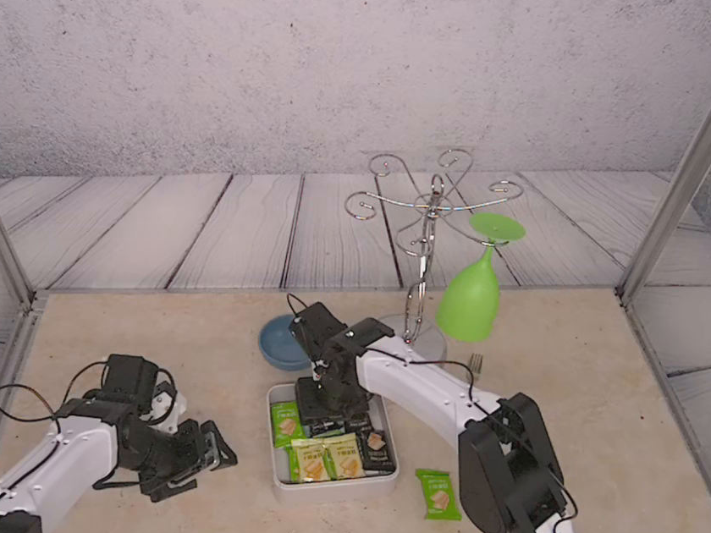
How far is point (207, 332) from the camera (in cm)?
118.5
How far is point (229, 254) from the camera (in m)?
1.211
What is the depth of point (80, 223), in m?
1.160
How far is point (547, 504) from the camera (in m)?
0.652
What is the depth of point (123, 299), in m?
1.240
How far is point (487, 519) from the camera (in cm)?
64.7
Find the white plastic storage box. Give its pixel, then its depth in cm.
(382, 487), 95.5 cm
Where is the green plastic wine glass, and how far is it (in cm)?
(468, 312), 90.5 cm
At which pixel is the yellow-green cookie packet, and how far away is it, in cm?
(313, 465), 95.9 cm
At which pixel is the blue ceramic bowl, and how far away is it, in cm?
(280, 343), 113.6 cm
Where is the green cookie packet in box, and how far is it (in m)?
(287, 419), 1.012 m
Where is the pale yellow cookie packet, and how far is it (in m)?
(342, 453), 0.971 m
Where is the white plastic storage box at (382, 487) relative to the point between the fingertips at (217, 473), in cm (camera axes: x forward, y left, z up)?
6.1, -23.9, -3.4
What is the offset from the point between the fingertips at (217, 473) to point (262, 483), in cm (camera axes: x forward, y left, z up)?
7.9, -6.0, -3.2
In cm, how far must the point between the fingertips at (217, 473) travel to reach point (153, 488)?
10.8
